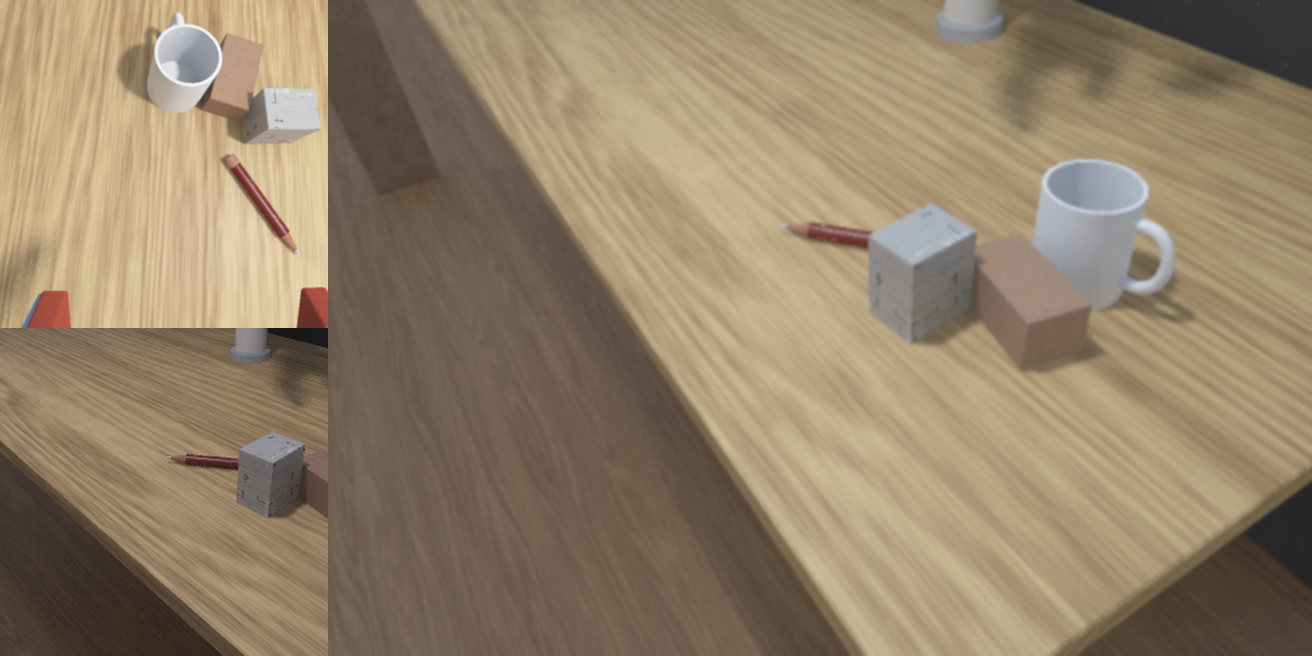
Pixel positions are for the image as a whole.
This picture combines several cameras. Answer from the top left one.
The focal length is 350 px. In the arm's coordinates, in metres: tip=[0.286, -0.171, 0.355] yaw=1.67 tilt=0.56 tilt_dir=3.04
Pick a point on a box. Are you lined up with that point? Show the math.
Box: at (280, 116)
Where the gripper would land: (134, 252)
Error right in the image ~ 0.163 m
Error up in the image ~ 0.152 m
Image right, in the arm's axes = (cos(yaw), sin(yaw)) = (cos(1.67), sin(1.67)) = (-0.099, 0.995)
Image up, in the arm's axes = (-sin(yaw), cos(yaw)) = (-0.995, -0.099)
Move = error right * image right + error up * image up = 0.163 * (-0.099, 0.995) + 0.152 * (-0.995, -0.099) = (-0.167, 0.147) m
Target = tip + move = (0.286, -0.171) + (-0.167, 0.147) = (0.119, -0.024) m
Distance to move = sqrt((-0.167)**2 + 0.147**2) = 0.222 m
Lined up (within 0.02 m)? 0.222 >= 0.02, so no
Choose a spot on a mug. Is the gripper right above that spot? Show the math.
Mug: at (183, 63)
Where the gripper would land: (134, 252)
Error right in the image ~ 0.063 m
Error up in the image ~ 0.251 m
Image right, in the arm's axes = (cos(yaw), sin(yaw)) = (cos(1.67), sin(1.67)) = (-0.099, 0.995)
Image up, in the arm's axes = (-sin(yaw), cos(yaw)) = (-0.995, -0.099)
Move = error right * image right + error up * image up = 0.063 * (-0.099, 0.995) + 0.251 * (-0.995, -0.099) = (-0.256, 0.038) m
Target = tip + move = (0.286, -0.171) + (-0.256, 0.038) = (0.030, -0.133) m
Distance to move = sqrt((-0.256)**2 + 0.038**2) = 0.259 m
Lined up (within 0.02 m)? 0.259 >= 0.02, so no
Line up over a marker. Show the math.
Marker: at (260, 200)
Where the gripper would land: (134, 252)
Error right in the image ~ 0.156 m
Error up in the image ~ 0.061 m
Image right, in the arm's axes = (cos(yaw), sin(yaw)) = (cos(1.67), sin(1.67)) = (-0.099, 0.995)
Image up, in the arm's axes = (-sin(yaw), cos(yaw)) = (-0.995, -0.099)
Move = error right * image right + error up * image up = 0.156 * (-0.099, 0.995) + 0.061 * (-0.995, -0.099) = (-0.076, 0.149) m
Target = tip + move = (0.286, -0.171) + (-0.076, 0.149) = (0.210, -0.022) m
Distance to move = sqrt((-0.076)**2 + 0.149**2) = 0.167 m
Lined up before moving (within 0.02 m)? 0.167 >= 0.02, so no
